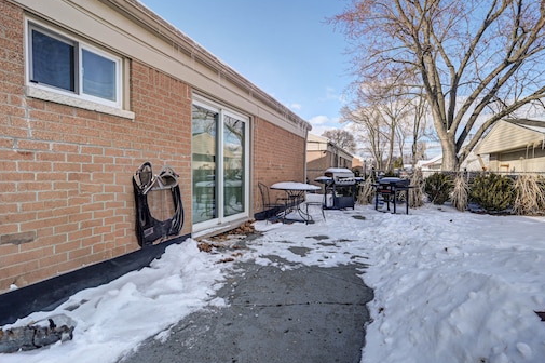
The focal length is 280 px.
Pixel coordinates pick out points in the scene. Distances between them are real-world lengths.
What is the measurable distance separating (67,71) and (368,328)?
3580 mm

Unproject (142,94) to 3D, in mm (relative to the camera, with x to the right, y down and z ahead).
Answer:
(-1598, -1078, 3502)

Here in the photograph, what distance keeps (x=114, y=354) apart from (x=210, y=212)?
10.8ft

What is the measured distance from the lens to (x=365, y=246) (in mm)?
4651

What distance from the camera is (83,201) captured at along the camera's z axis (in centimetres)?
282

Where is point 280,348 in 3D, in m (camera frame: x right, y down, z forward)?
(0.06, 1.24, 2.06)

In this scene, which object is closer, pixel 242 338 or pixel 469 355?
pixel 469 355

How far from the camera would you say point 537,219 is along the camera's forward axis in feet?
21.5

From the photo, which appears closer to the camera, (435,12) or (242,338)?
(242,338)

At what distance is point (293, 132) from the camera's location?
9315 mm

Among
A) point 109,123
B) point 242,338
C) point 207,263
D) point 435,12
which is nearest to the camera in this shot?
point 242,338

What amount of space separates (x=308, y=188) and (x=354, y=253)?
7.30 feet

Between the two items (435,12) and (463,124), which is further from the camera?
(463,124)

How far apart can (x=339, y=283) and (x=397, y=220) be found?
3.77m

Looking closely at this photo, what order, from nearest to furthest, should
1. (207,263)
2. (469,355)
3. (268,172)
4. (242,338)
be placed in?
(469,355) < (242,338) < (207,263) < (268,172)

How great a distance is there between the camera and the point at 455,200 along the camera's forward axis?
8.46 metres

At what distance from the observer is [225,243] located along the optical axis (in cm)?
477

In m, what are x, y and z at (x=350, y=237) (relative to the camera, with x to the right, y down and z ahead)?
(1.52, 1.08, 5.32)

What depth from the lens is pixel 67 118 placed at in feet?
8.72

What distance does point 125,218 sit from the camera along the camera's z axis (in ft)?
10.7

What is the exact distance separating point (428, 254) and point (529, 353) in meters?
2.19

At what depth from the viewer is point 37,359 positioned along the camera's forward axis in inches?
74.4

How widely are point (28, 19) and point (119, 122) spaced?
1100mm
